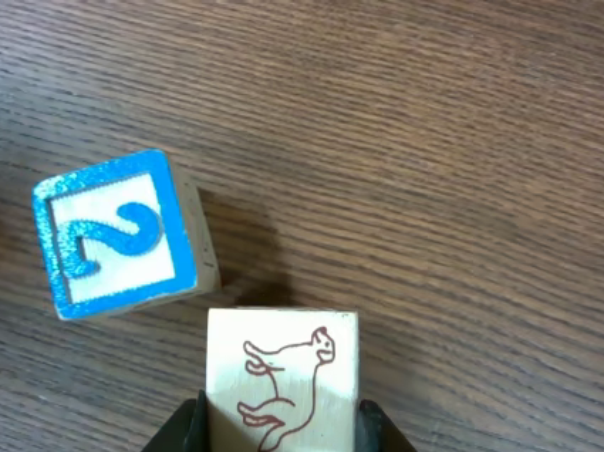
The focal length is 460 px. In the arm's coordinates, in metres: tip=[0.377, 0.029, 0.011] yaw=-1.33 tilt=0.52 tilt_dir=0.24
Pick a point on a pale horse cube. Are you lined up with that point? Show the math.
Pale horse cube: at (282, 388)
Spot straight below the gripper: (281, 424)
Gap right in the picture ≈ 0.001 m
Gap up in the picture ≈ 0.008 m
Picture right, in the arm's axes = (cos(yaw), sin(yaw)) = (cos(-1.33), sin(-1.33)) = (0.238, -0.971)
Picture up, in the arm's axes = (-sin(yaw), cos(yaw)) = (0.971, 0.238)
Move = gap right · picture right + gap up · picture up = 0.001 · (0.238, -0.971) + 0.008 · (0.971, 0.238) = (0.008, 0.001) m
Goal = tip + move = (0.377, 0.029) + (0.008, 0.001) = (0.385, 0.030) m
Distance to move = √(0.008² + 0.001²) = 0.008 m
Lined up (within 0.02 m)? 0.008 < 0.02, so yes
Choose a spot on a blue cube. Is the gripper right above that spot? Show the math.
Blue cube: at (112, 235)
Spot straight below the gripper: (281, 424)
Gap right in the picture ≈ -0.034 m
Gap up in the picture ≈ 0.038 m
Picture right, in the arm's axes = (cos(yaw), sin(yaw)) = (cos(-1.33), sin(-1.33)) = (0.238, -0.971)
Picture up, in the arm's axes = (-sin(yaw), cos(yaw)) = (0.971, 0.238)
Move = gap right · picture right + gap up · picture up = -0.034 · (0.238, -0.971) + 0.038 · (0.971, 0.238) = (0.029, 0.042) m
Goal = tip + move = (0.377, 0.029) + (0.029, 0.042) = (0.406, 0.071) m
Distance to move = √(0.029² + 0.042²) = 0.051 m
Lined up (within 0.02 m)? 0.051 ≥ 0.02, so no
